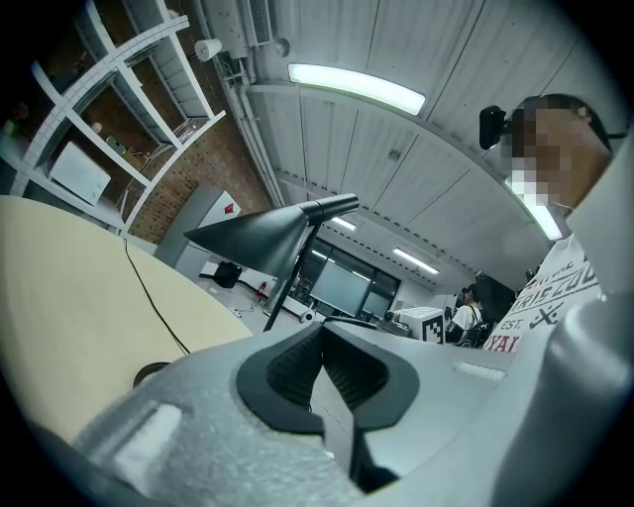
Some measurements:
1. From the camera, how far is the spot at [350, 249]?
From the viewpoint of this photo, the spot at [350, 249] is 453 cm away.
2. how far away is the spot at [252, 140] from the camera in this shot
The spot at [252, 140] sits 193 cm from the camera.
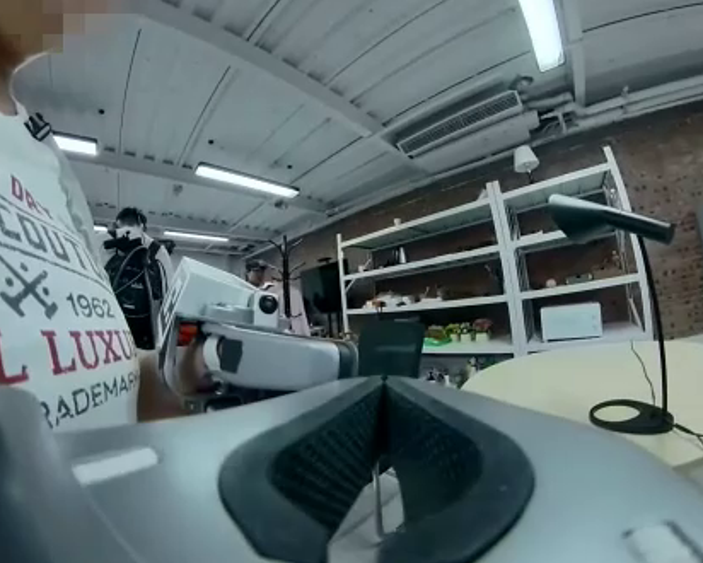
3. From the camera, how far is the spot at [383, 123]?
From the viewpoint of this photo, the spot at [383, 123] is 234 cm away.
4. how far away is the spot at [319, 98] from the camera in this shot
The spot at [319, 98] sits 179 cm from the camera.
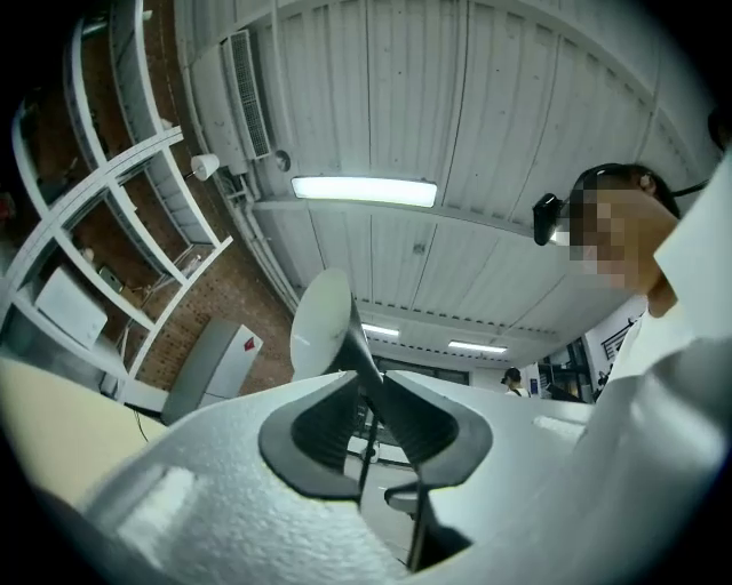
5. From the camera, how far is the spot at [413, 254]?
From the viewpoint of this photo, the spot at [413, 254] is 205 cm away.
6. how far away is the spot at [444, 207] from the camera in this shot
The spot at [444, 207] sits 146 cm from the camera.
